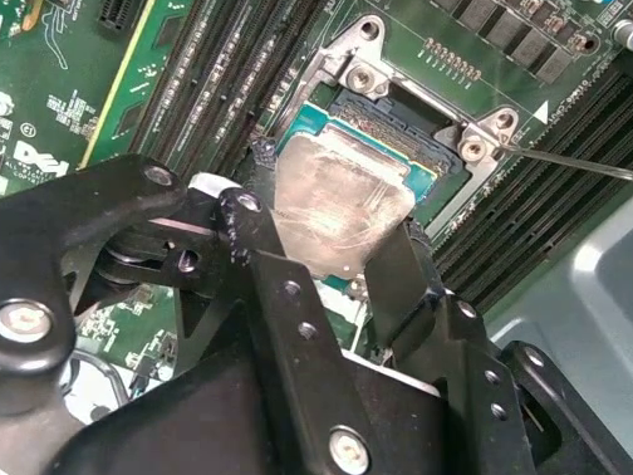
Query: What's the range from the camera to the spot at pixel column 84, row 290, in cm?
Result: 9.2 cm
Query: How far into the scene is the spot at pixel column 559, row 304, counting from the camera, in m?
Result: 0.199 m
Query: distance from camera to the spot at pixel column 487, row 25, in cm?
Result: 15.0 cm
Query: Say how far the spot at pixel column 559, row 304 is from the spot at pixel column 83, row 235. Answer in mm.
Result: 182 mm
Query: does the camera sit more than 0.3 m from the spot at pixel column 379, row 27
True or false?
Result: False
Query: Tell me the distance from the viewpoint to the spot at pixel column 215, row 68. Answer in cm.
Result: 15.6 cm
